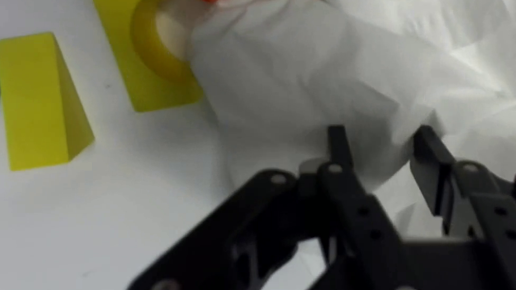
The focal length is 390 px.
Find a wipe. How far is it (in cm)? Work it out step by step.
Pixel: (301, 69)
Endpoints: (200, 83), (507, 95)
Span in pixels = √((507 - 200)² + (95 - 83)²) = 307 px
Actual span ≈ 12.5 cm
Depth = focal length × actual span / span in pixels = 390 × 12.5 / 307 = 15.9 cm
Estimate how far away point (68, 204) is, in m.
0.220
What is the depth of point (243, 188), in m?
0.115
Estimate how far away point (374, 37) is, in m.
0.145
